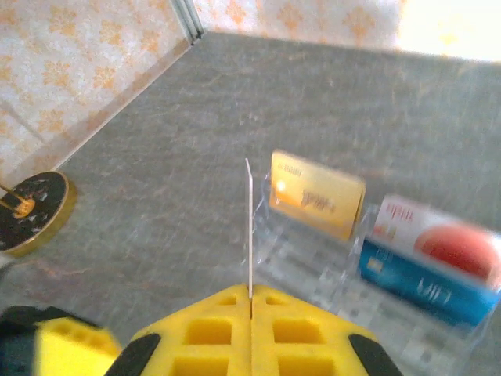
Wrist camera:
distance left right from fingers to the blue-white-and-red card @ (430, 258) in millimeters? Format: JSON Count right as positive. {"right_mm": 127}
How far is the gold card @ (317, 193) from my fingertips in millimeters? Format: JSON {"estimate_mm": 187}
